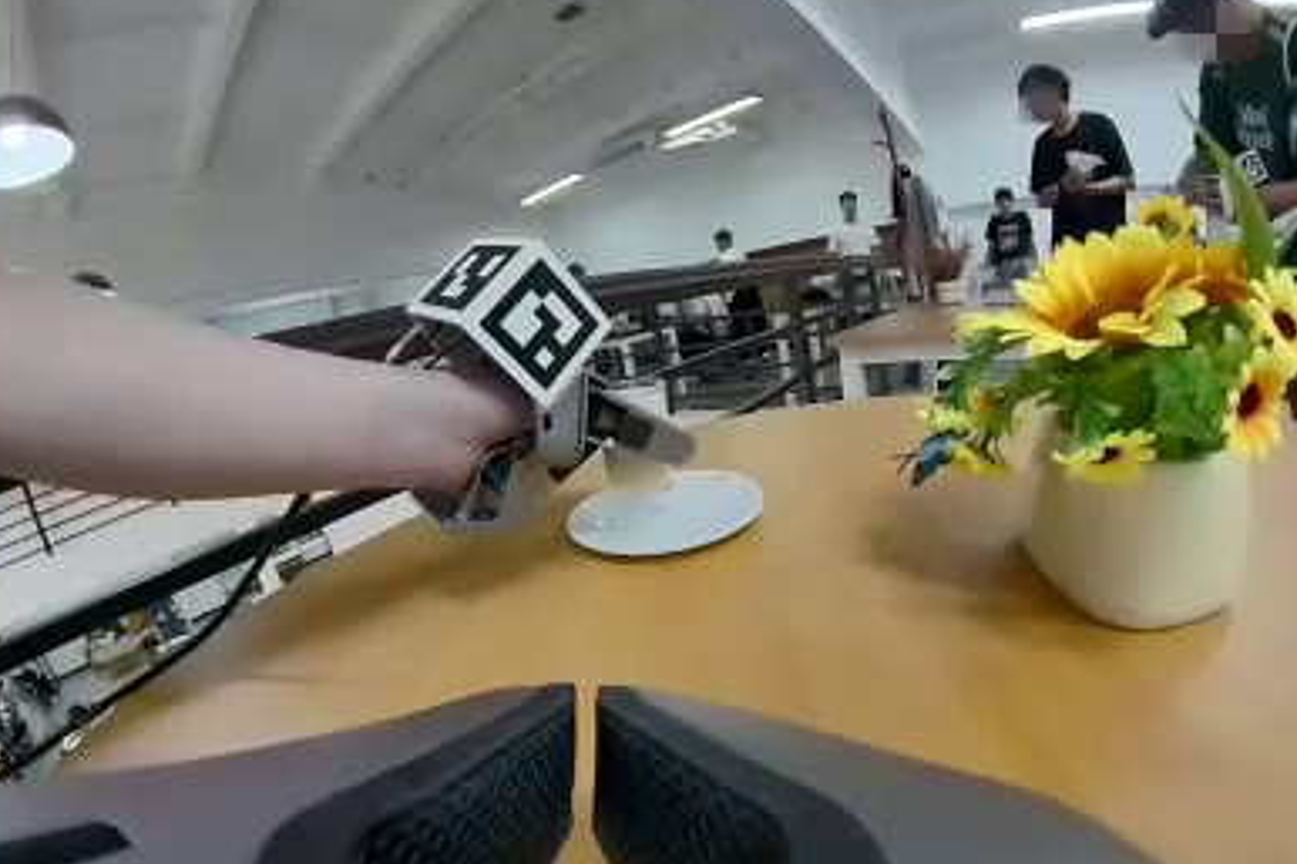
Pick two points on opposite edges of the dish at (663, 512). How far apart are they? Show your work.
Actual size: about 15.3 cm
Edges: (565, 524), (762, 502)
Size in the image = sqrt((762 - 565)^2 + (524 - 502)^2) = 198 px
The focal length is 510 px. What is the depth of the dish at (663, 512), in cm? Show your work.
Distance from the camera = focal length * actual size / size in the image = 510 * 15.3 / 198 = 39.4 cm
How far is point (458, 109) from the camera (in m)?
4.83
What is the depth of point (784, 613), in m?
0.25
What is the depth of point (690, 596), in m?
0.29
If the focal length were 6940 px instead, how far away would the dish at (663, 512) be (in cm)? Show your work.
Distance from the camera = focal length * actual size / size in the image = 6940 * 15.3 / 198 = 536.3 cm
